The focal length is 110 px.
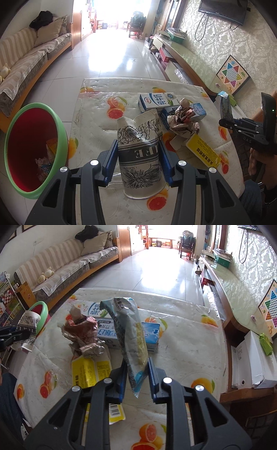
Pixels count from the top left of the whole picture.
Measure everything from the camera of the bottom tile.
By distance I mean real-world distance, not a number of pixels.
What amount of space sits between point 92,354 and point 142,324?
0.338 ft

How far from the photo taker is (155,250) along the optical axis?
2.63 m

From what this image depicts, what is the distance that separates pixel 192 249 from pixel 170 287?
1.99 m

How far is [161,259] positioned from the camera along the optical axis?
1.94 m

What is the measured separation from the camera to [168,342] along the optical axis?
21.3cm

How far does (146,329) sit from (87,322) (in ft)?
0.33

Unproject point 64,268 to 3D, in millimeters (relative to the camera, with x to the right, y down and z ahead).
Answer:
(-1008, -890, 984)

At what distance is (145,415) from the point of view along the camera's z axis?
0.443 feet

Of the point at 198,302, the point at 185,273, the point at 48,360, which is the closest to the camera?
the point at 48,360

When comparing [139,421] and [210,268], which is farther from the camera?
[210,268]

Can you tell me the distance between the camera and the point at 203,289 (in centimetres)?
90.6

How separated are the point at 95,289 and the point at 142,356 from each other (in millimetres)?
367

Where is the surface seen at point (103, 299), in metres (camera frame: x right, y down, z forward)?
(-0.109, -0.108, 0.315)

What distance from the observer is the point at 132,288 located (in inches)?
45.15

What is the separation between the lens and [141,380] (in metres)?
0.09

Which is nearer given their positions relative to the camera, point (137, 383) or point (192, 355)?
point (137, 383)

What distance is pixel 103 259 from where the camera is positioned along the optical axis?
1.35m
